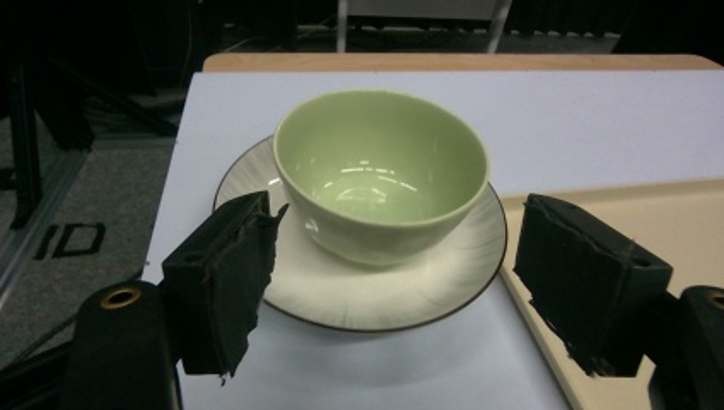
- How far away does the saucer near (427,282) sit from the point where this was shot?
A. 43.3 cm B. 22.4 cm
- B
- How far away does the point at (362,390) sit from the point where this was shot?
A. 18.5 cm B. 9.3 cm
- A
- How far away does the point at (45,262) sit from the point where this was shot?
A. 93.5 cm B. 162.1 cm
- A
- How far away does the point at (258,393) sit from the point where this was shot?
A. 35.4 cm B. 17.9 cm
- B
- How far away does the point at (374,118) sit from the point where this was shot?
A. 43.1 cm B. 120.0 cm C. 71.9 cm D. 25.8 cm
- D
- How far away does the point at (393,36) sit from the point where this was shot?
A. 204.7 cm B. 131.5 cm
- A
